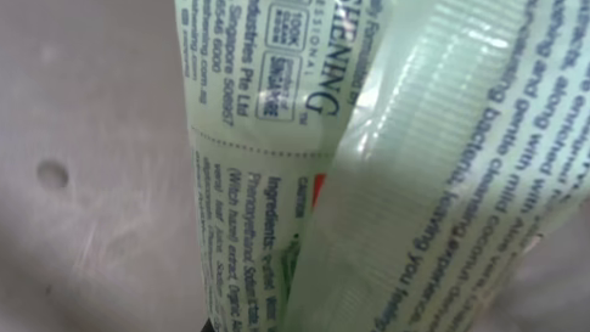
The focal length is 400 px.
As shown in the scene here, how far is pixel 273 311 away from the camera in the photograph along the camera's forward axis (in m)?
0.063

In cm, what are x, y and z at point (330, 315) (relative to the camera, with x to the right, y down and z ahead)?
(0.5, 2.2, 5.6)

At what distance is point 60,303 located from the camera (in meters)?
0.107

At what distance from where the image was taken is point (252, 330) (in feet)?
0.205

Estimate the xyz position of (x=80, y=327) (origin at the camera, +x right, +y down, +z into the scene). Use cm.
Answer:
(-6.0, 4.6, 11.0)

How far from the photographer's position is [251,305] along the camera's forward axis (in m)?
0.063

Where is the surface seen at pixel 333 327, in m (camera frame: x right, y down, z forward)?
(0.006, 0.023, 0.056)

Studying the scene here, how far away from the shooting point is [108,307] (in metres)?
0.108

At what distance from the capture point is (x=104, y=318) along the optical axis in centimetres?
10.9

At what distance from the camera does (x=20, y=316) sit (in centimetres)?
10.9

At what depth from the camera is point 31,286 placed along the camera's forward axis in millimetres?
105

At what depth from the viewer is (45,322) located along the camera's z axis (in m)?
0.110
